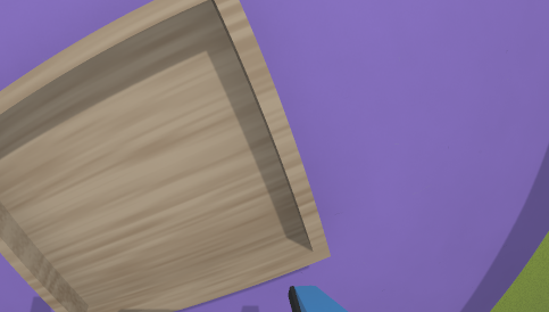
For this image, determine the depth of pixel (473,73). Answer in mm. 152
what is distance of the tray @ (140,166) to the camera
Answer in mm. 134
Distance of pixel (305,68) from the lens? Answer in mm. 135
For pixel (332,285) and pixel (327,120), which is farther from the camera? pixel (332,285)
How far is pixel (527,54) from where the picture was taken? Answer in mm. 155
Need depth of pixel (441,11) from the camera. Answer in mm. 136
